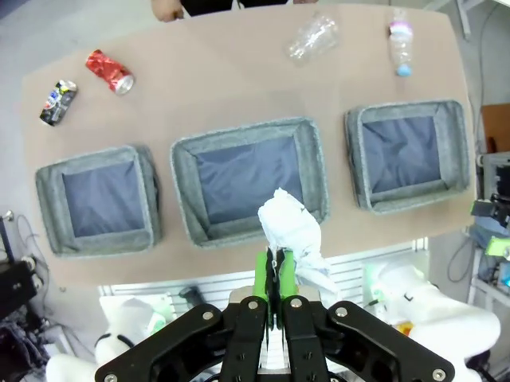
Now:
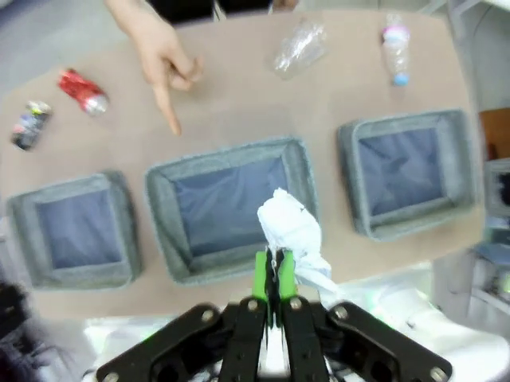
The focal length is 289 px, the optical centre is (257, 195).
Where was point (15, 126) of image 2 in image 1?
[44, 103]
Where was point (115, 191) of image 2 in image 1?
[142, 162]
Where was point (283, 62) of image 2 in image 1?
[297, 50]
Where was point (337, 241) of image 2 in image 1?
[341, 214]
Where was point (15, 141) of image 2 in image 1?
[42, 117]
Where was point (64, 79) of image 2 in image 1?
[90, 59]
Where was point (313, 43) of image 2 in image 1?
[326, 34]
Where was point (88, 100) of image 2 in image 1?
[114, 79]
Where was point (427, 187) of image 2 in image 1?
[424, 170]
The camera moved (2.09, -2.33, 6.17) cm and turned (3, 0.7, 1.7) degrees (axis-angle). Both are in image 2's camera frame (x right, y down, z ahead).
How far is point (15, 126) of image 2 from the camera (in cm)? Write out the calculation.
Same point in image 1: (44, 103)
Lens distortion: too large to triangulate
Depth: about 51.8 cm
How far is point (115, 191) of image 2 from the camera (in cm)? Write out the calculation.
Same point in image 1: (142, 162)
Lens distortion: too large to triangulate
Depth: about 48.5 cm
